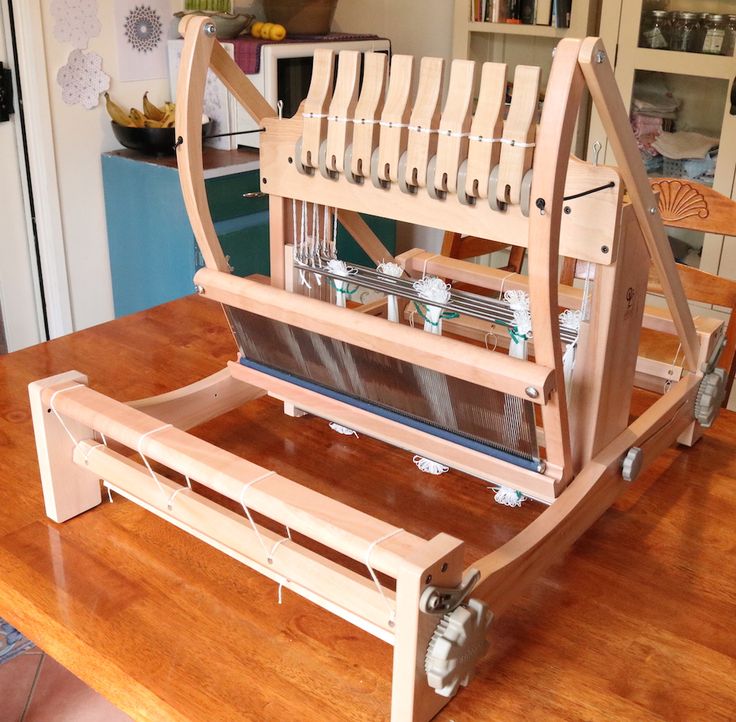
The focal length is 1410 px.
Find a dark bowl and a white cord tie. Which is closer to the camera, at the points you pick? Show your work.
Dark bowl: pixel (149, 138), depth ≈ 378.1 cm
White cord tie: pixel (374, 574), depth ≈ 196.2 cm
Comparison: 196.2 < 378.1
Closer to the camera: white cord tie
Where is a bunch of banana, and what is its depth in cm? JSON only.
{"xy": [144, 116], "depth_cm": 389.6}
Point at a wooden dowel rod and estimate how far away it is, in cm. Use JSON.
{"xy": [234, 479], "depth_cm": 199.3}
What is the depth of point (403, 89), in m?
2.09
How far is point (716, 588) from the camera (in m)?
2.10
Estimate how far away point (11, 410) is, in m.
2.46
